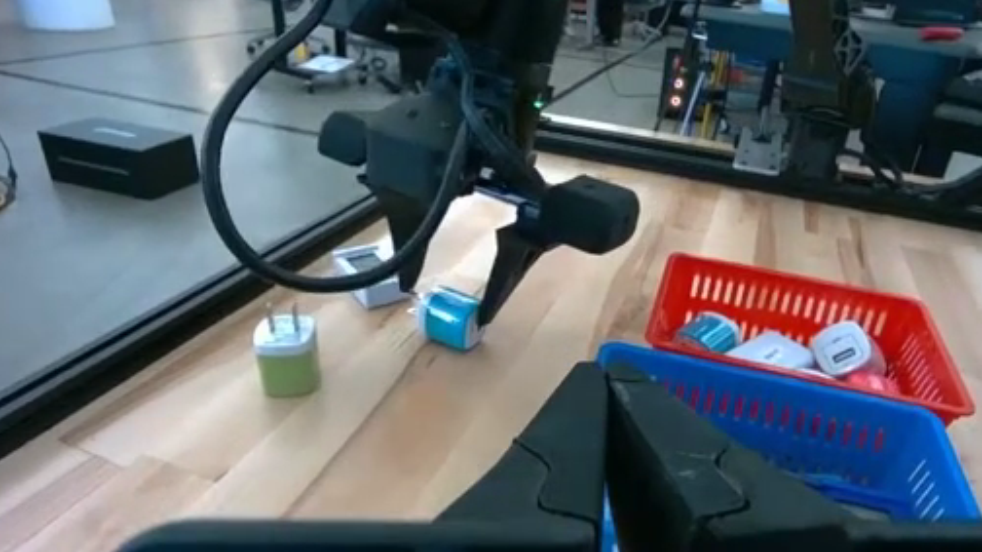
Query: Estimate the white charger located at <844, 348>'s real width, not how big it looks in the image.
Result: about 0.032 m
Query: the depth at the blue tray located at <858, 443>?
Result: about 0.290 m
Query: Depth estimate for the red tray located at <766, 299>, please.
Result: about 0.393 m
